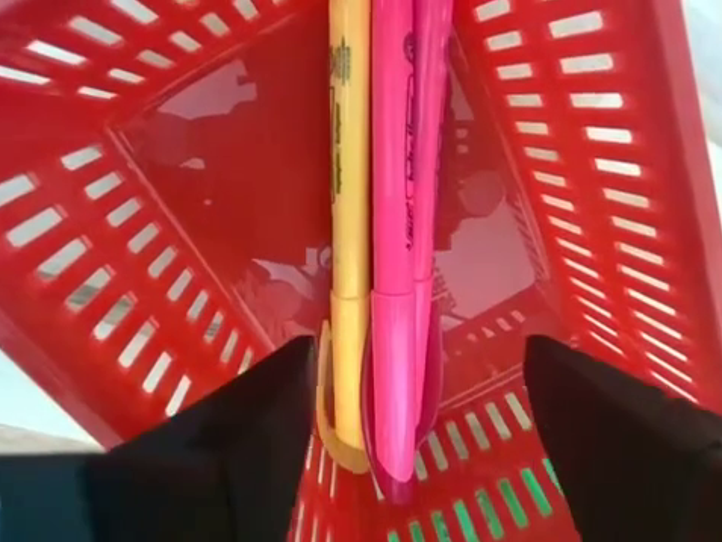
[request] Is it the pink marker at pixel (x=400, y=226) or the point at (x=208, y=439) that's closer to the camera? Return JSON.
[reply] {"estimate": "point at (x=208, y=439)"}
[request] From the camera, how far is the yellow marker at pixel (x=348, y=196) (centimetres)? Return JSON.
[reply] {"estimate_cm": 12}
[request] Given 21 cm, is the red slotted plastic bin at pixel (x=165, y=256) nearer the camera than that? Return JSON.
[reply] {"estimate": true}
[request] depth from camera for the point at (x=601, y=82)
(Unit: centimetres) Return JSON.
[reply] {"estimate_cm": 9}
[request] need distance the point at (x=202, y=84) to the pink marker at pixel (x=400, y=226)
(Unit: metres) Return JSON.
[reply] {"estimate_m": 0.06}
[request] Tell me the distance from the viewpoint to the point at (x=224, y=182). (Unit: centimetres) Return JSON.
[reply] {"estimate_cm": 13}
